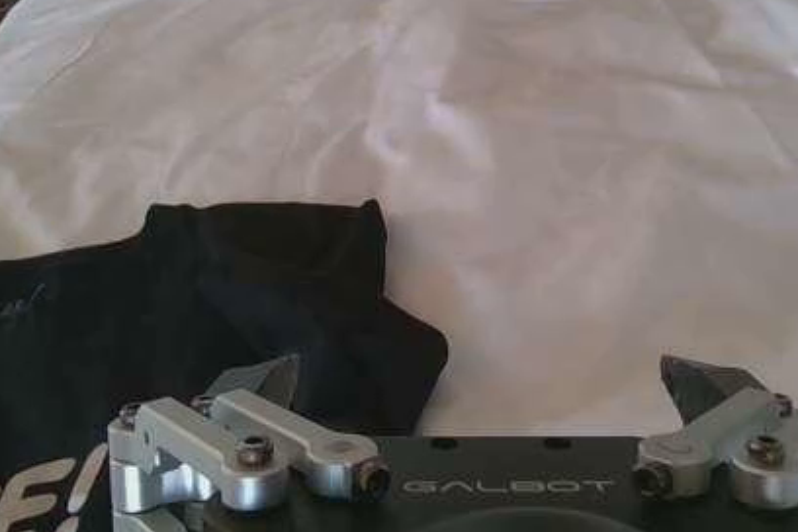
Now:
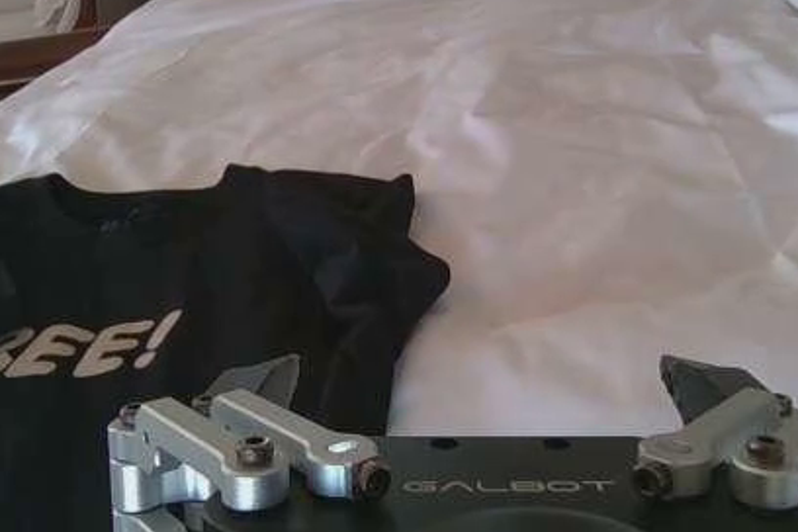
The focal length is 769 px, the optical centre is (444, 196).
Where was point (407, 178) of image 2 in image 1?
[372, 205]
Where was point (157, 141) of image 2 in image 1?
[65, 172]
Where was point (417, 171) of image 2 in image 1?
[382, 187]
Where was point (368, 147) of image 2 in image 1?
[320, 157]
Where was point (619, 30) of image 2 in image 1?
out of view
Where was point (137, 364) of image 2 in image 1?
out of view
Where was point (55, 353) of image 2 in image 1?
out of view
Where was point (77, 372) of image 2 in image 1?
out of view
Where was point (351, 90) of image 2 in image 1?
[288, 77]
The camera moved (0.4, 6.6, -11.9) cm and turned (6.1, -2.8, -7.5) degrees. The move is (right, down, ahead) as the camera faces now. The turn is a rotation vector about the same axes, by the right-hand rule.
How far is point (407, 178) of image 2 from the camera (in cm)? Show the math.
Same point in image 1: (372, 205)
Lens distortion: small
Without the rotation = (372, 205) rotated by (-6.1, 2.8, 7.5) degrees = (403, 280)
Shift in y = 280 − 178 = 102 px
Pixels from centre = 280 − 196 = 84 px
Depth = (focal length × move down − pixels from centre × move ahead) ÷ shift = (769 × 6.6 − 84 × (-11.9)) ÷ 102 = (5075.4 − (-999.6)) ÷ 102 = 6075 ÷ 102 = 59.6 cm
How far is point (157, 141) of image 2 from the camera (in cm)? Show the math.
Same point in image 1: (65, 172)
Lens distortion: small
Without the rotation = (65, 172) rotated by (-6.1, 2.8, 7.5) degrees = (112, 208)
Shift in y = 208 − 141 = 67 px
Pixels from centre = 208 − 196 = 12 px
Depth = (focal length × move down − pixels from centre × move ahead) ÷ shift = (769 × 6.6 − 12 × (-11.9)) ÷ 67 = (5075.4 − (-142.8)) ÷ 67 = 5218.2 ÷ 67 = 77.9 cm
